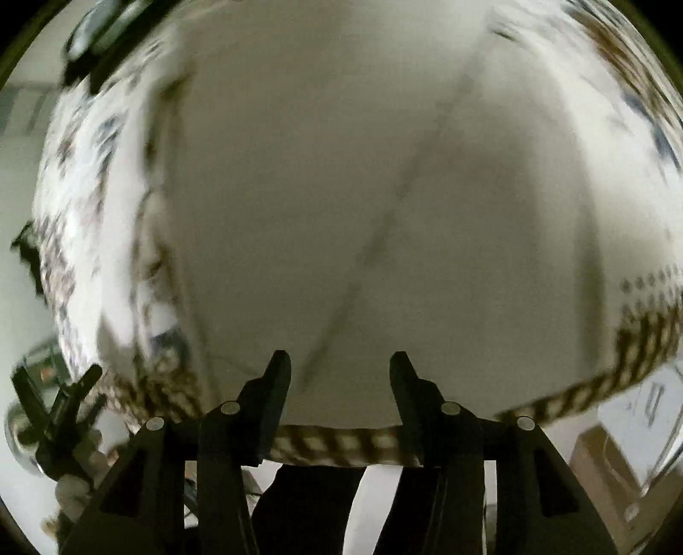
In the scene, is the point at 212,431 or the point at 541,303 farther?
the point at 541,303

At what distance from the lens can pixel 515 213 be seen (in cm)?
12.9

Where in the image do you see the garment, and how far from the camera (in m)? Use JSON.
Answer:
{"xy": [341, 213], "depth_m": 0.159}

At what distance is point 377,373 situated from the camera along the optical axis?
17.0 centimetres

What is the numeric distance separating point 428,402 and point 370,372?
97mm

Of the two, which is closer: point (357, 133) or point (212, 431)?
point (212, 431)

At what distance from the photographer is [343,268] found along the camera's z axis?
0.165m

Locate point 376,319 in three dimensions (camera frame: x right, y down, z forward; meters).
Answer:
(0.024, 0.019, 0.164)

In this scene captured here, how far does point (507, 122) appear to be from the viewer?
4.67 inches

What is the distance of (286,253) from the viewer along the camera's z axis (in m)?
0.174

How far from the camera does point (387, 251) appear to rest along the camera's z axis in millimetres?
155

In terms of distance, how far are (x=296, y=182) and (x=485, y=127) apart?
0.436 ft

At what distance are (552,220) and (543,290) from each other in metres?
0.046

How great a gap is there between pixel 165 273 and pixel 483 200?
10.76 inches

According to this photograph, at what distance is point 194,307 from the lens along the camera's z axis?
0.215m

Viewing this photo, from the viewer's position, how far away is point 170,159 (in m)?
0.201

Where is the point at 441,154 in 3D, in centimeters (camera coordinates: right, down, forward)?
(6.3, -8.3, 13.6)

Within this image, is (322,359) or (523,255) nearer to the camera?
(523,255)
